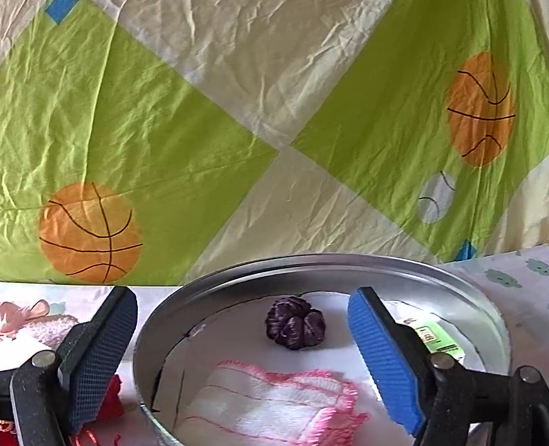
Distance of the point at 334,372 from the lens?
roughly 25.6 centimetres
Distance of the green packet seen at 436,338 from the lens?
roughly 23.7 centimetres
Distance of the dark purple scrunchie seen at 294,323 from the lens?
roughly 28.5 centimetres
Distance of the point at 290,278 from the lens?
roughly 35.7 centimetres
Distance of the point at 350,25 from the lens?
roughly 34.0 centimetres
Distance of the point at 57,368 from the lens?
roughly 6.5 centimetres
